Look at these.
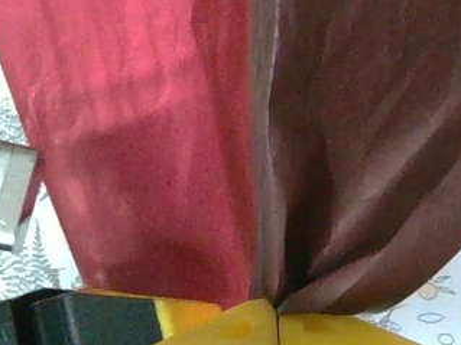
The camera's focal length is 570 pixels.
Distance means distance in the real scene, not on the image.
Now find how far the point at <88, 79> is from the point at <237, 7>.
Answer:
approx. 10.5 cm
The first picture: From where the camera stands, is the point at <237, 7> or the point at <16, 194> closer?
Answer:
the point at <16, 194>
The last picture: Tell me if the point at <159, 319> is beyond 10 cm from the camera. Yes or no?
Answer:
yes
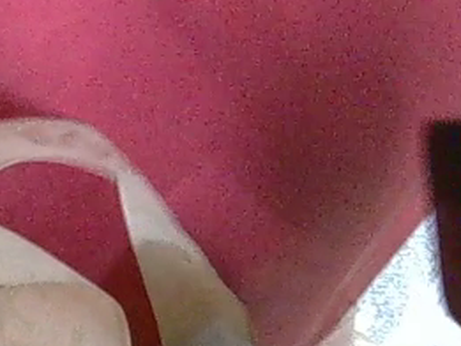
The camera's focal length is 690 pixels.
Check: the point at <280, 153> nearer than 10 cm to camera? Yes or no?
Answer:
no
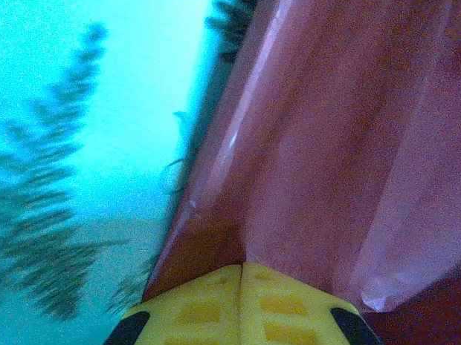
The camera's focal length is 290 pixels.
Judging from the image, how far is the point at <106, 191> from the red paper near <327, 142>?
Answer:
approx. 6.1 cm
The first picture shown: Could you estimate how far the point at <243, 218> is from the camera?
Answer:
approx. 29.0 cm
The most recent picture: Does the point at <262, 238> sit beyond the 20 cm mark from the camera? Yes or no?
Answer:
no
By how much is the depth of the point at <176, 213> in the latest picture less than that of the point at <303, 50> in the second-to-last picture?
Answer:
9.8 cm
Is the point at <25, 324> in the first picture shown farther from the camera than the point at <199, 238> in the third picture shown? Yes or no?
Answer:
yes
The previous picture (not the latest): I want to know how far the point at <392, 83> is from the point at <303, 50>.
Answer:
approx. 3.9 cm
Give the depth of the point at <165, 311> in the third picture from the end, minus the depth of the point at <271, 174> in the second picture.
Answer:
5.4 cm
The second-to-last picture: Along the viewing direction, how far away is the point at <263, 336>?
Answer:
approx. 20.8 cm
